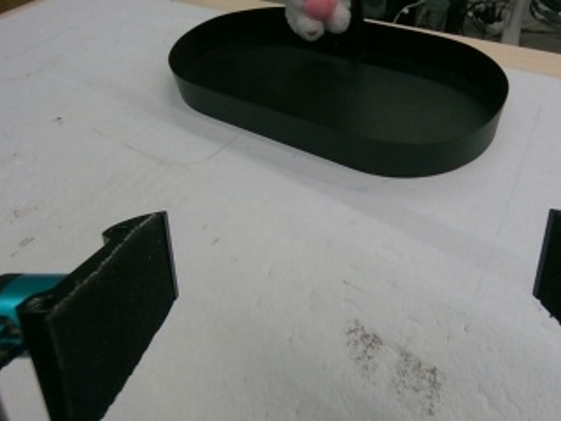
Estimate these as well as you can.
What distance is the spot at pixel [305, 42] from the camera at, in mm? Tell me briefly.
The estimated depth of the spot at pixel [305, 42] from the camera is 389 millimeters.
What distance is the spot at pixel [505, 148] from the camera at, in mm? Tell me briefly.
The estimated depth of the spot at pixel [505, 148] from the camera is 260 millimeters.
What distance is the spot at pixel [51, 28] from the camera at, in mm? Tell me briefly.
The estimated depth of the spot at pixel [51, 28] from the camera is 506 millimeters.
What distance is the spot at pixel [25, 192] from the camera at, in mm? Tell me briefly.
The estimated depth of the spot at pixel [25, 192] from the camera is 296 millimeters.
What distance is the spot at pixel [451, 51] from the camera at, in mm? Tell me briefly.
The estimated depth of the spot at pixel [451, 51] from the camera is 311 millimeters.
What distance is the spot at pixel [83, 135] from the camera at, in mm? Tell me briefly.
The estimated depth of the spot at pixel [83, 135] from the camera is 335 millimeters.
